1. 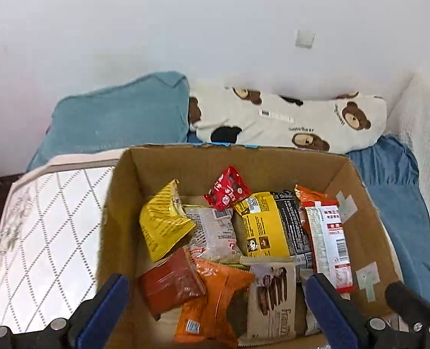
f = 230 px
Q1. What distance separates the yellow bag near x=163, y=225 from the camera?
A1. 27.1 cm.

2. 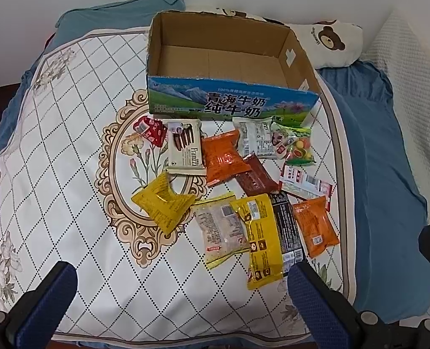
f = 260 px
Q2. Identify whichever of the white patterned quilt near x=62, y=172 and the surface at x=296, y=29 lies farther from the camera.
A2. That's the surface at x=296, y=29.

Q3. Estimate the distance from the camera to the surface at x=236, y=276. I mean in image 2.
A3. Looks like 41.2 cm.

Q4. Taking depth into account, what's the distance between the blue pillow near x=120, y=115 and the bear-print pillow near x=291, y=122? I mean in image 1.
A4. Best guess: 76.1 cm.

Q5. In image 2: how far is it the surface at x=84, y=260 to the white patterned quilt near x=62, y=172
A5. Approximately 17.1 cm.

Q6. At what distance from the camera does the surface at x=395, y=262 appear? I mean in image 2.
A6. About 66.6 cm.

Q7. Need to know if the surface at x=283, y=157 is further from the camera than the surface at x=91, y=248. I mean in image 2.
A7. yes

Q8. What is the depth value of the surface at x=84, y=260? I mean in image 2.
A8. The surface at x=84, y=260 sits about 37.8 cm away.

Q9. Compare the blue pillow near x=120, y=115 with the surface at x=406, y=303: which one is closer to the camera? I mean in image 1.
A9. The closer one is the surface at x=406, y=303.

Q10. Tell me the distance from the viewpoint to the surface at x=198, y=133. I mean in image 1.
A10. Approximately 95.2 cm.

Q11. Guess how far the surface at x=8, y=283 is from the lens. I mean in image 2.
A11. I'd estimate 33.3 cm.

